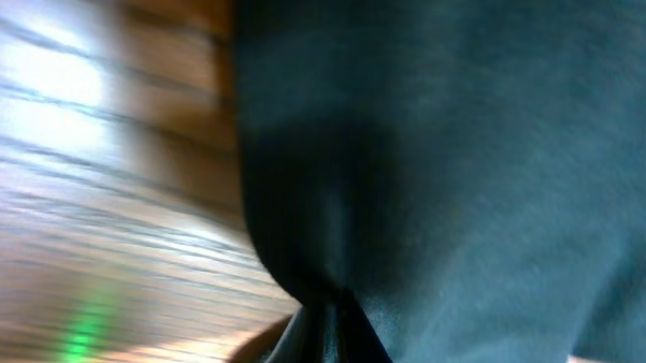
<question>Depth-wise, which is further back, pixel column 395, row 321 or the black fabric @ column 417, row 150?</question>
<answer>pixel column 395, row 321</answer>
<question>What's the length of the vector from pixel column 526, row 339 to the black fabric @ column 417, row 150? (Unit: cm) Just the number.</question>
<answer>11.1</answer>
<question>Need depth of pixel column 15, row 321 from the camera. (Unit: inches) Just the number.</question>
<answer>3.3</answer>
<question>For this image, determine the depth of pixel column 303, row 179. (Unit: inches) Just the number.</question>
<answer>2.7</answer>
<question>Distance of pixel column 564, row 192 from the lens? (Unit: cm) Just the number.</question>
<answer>8.3</answer>
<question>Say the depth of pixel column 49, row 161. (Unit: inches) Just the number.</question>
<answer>2.2</answer>
